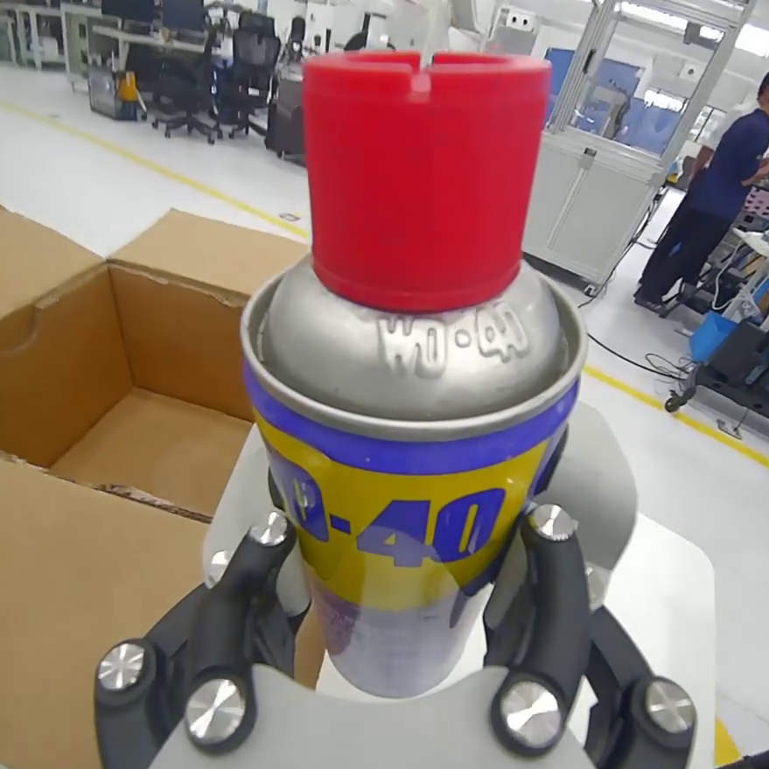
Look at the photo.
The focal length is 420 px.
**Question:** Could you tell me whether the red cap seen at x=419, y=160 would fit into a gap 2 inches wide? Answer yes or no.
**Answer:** yes

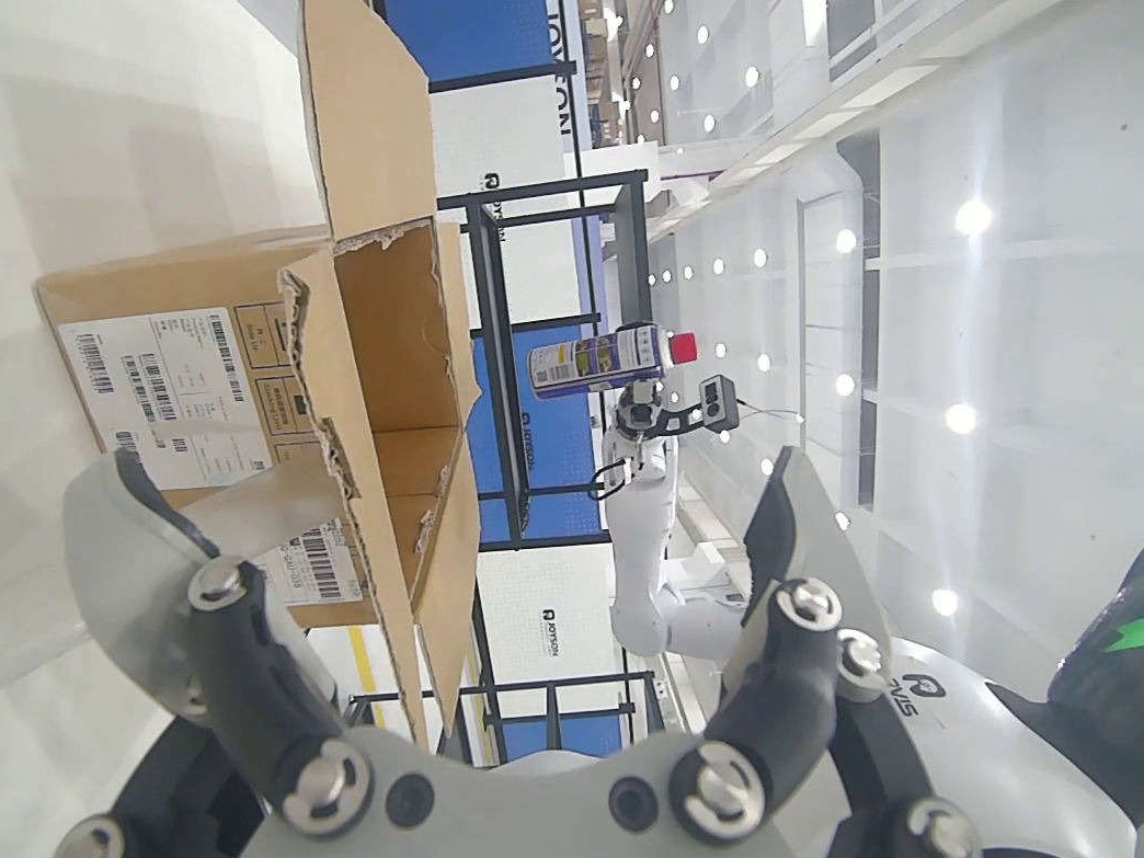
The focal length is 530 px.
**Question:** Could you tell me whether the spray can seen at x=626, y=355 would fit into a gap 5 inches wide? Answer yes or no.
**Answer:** yes

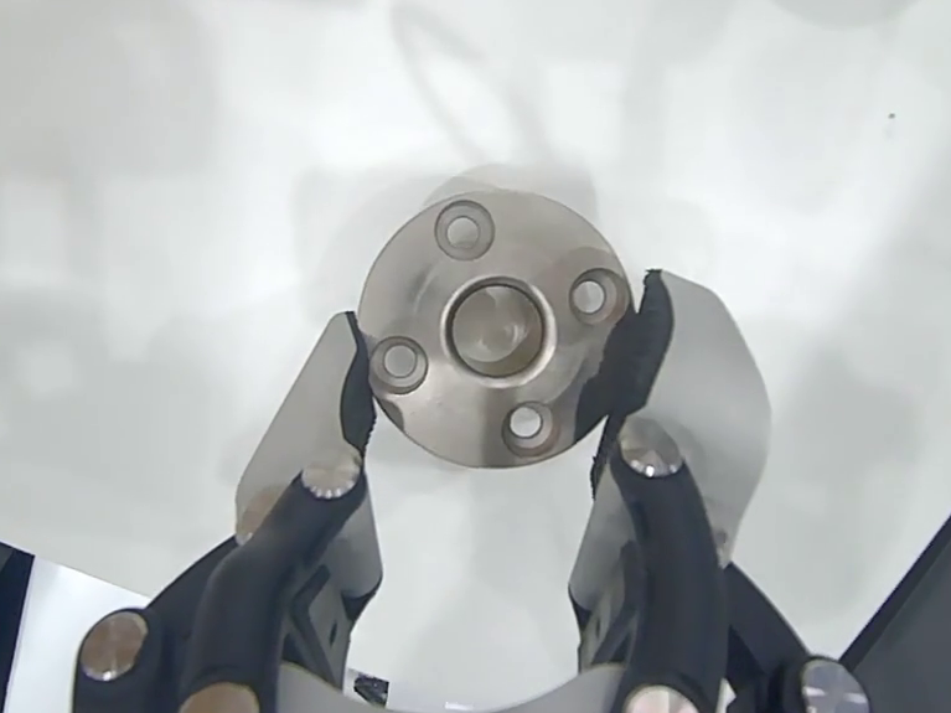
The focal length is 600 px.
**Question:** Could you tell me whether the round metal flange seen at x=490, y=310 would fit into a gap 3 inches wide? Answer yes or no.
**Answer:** yes

